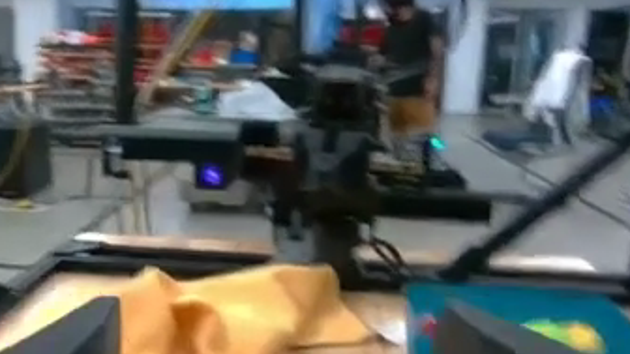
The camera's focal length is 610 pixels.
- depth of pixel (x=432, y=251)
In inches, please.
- 33.6 inches.
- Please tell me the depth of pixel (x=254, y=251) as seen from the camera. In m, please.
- 0.818 metres.
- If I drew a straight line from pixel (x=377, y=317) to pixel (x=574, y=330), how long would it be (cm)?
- 19.8 centimetres.
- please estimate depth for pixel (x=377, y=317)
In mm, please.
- 670 millimetres.
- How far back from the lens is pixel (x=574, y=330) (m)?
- 0.545 metres.
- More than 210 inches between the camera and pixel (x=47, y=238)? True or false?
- False.
